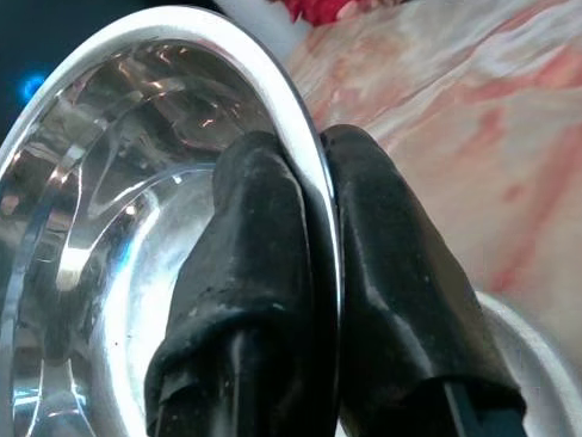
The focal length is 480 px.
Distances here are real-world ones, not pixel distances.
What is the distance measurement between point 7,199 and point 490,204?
0.774 feet

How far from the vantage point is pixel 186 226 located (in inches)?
6.17

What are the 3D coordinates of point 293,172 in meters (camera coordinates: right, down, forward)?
(0.000, -0.007, 0.074)

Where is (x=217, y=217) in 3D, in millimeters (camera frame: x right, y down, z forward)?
(-10, 0, 66)

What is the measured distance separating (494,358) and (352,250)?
0.03 meters

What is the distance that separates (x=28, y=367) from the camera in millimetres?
166

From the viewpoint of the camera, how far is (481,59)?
388 mm

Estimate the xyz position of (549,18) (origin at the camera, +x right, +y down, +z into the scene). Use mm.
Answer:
(196, -152, 358)

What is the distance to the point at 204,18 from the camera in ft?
0.33

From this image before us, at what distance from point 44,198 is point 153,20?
0.288ft

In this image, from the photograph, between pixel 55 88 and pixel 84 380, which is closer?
pixel 55 88

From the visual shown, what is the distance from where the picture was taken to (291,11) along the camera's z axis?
1.15 meters

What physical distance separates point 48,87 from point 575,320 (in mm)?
212

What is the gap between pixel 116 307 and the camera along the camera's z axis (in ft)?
0.55

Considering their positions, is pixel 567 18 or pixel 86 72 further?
pixel 567 18

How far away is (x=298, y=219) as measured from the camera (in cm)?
6.3

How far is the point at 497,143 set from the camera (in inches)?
11.84

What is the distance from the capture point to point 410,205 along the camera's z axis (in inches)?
2.60

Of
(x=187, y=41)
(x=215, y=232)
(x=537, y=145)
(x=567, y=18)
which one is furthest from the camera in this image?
(x=567, y=18)

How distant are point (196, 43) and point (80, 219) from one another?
0.10 meters

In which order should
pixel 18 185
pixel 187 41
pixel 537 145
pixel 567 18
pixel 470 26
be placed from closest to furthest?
pixel 187 41, pixel 18 185, pixel 537 145, pixel 567 18, pixel 470 26

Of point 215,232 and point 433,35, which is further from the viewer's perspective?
point 433,35

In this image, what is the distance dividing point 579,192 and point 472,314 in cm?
20.4
